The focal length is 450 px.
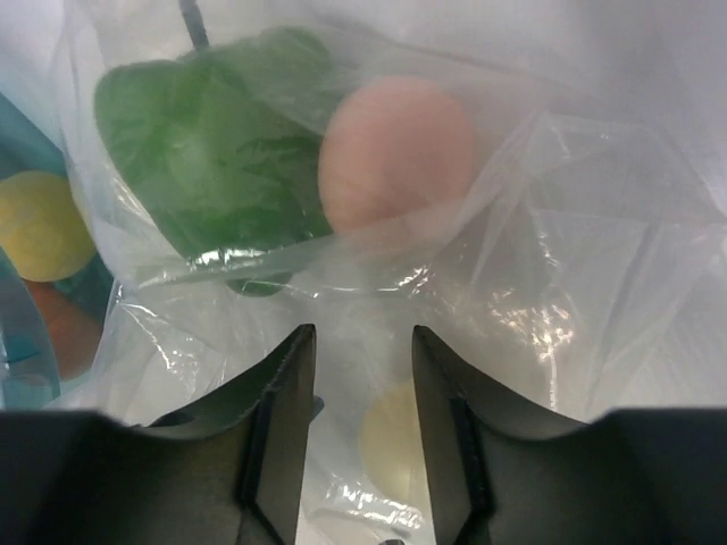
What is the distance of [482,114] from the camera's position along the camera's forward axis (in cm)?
14.4

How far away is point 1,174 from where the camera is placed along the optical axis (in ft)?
0.782

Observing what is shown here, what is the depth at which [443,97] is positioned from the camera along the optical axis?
0.148 metres

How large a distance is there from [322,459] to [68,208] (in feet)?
0.660

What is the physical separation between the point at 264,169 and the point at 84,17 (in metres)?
0.165

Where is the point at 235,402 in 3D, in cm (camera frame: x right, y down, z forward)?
(-2.5, 2.4, 8.3)

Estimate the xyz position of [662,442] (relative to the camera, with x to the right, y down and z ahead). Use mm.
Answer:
(22, 12, 33)

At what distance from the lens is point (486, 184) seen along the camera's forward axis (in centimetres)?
15.1

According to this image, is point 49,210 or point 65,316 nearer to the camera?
point 49,210

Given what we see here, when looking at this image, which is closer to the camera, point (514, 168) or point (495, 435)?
point (495, 435)

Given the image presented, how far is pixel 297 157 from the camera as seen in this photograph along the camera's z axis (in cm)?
16.3

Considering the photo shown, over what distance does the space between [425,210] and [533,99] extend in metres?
0.050

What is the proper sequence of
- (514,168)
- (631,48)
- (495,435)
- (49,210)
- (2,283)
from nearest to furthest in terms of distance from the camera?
(495,435) → (631,48) → (514,168) → (2,283) → (49,210)

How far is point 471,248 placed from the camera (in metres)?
0.161

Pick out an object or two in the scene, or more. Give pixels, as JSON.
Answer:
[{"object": "green pepper", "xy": [210, 136]}]

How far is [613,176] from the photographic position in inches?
5.14

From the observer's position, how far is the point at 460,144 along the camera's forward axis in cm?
15.0

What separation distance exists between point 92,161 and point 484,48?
209 millimetres
